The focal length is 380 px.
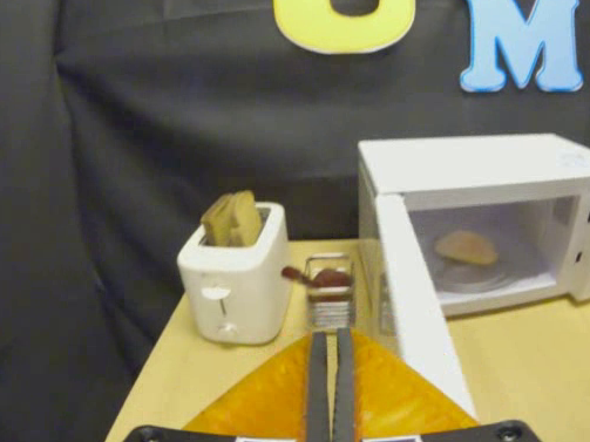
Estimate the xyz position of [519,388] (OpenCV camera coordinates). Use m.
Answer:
(0.291, 0.277, 0.399)

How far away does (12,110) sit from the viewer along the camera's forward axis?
1.763 feet

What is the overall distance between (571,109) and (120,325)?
138.3 centimetres

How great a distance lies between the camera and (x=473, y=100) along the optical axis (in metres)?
0.732

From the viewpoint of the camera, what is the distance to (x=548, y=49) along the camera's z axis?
2.155ft

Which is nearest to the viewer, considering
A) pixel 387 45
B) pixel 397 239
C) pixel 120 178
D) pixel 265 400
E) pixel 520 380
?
pixel 265 400

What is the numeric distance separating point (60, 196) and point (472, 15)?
3.326 feet

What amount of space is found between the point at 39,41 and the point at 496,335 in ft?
3.440

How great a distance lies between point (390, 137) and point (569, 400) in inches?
25.98

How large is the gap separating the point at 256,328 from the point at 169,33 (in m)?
0.647

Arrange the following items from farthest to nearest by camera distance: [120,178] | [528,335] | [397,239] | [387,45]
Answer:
[120,178], [387,45], [528,335], [397,239]

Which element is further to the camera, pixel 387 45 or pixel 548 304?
pixel 387 45

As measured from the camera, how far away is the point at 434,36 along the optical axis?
0.668m

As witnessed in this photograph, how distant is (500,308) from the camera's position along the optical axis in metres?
0.562

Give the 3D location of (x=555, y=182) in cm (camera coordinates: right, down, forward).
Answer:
(35.3, -4.7, 42.0)

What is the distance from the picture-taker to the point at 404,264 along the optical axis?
28.9 centimetres

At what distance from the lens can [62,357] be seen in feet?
2.225

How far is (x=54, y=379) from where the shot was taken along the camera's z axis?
25.08 inches

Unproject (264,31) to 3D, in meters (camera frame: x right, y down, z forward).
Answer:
(-0.069, -0.423, 0.654)

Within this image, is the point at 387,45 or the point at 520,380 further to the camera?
the point at 387,45

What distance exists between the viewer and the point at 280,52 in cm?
67.3

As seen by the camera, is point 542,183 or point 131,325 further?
point 131,325

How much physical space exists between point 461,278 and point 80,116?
0.860 m
